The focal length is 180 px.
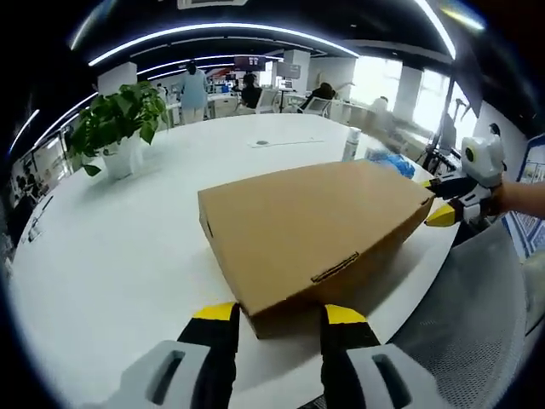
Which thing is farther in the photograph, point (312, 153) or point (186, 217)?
point (312, 153)

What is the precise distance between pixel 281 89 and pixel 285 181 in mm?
3602

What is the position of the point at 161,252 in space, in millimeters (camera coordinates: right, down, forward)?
(-181, 45, 226)

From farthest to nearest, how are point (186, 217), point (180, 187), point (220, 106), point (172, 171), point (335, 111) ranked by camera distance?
point (335, 111), point (220, 106), point (172, 171), point (180, 187), point (186, 217)

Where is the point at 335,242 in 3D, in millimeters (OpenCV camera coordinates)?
(37, 13, 116)

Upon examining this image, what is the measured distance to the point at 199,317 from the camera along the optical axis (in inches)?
3.25

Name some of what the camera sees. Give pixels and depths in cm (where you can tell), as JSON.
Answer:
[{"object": "shoe box", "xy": [310, 233], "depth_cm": 12.1}, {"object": "white table", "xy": [111, 246]}]

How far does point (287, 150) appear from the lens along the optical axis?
529 millimetres

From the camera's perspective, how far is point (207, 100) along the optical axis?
6.947 feet

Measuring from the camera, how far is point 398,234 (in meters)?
0.151

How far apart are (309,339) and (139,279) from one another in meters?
0.238

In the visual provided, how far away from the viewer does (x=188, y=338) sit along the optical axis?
60mm

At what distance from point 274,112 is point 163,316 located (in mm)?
3170

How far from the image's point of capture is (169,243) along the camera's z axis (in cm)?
24.0

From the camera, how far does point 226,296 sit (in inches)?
7.62

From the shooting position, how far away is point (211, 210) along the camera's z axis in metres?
0.147

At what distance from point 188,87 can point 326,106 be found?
210.8 centimetres

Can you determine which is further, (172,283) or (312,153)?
(312,153)
